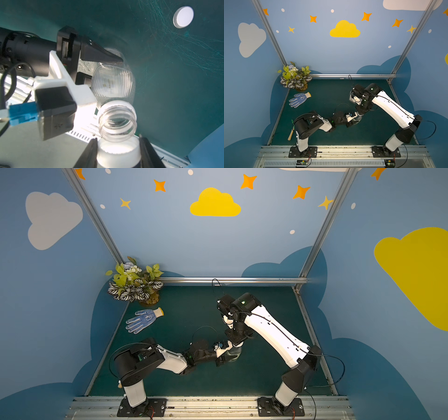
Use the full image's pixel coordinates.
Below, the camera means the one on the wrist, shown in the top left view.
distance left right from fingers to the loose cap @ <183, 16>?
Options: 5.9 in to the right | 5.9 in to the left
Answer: 5.9 in to the right
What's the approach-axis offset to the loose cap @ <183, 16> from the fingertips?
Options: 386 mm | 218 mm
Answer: 218 mm
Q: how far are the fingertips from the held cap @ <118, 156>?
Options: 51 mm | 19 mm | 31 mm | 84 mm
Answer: 19 mm
